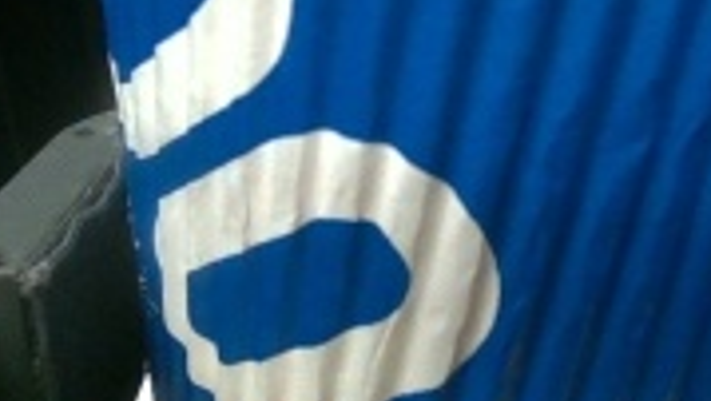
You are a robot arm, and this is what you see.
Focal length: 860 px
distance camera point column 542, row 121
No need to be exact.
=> 5 centimetres.
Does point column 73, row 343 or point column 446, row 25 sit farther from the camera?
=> Point column 73, row 343.
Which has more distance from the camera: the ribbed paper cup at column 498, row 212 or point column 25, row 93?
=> Point column 25, row 93.
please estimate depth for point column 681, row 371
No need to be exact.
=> 6 centimetres.
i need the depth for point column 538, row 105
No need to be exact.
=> 5 centimetres.
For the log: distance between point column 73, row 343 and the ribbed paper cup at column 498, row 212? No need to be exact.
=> 4 centimetres.
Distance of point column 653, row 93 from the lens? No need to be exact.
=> 5 centimetres.
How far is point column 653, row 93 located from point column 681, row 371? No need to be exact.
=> 2 centimetres.
